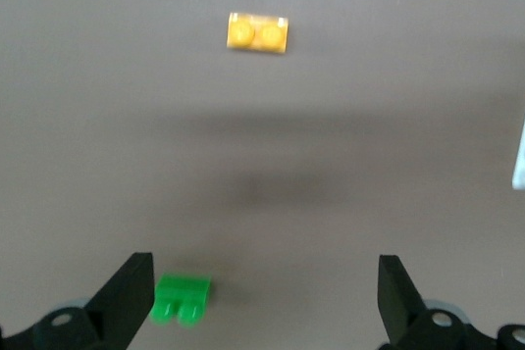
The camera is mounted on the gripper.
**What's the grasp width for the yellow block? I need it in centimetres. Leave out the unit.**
3.4

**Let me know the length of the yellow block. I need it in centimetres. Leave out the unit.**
6.1

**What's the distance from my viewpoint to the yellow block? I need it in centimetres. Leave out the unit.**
38.9

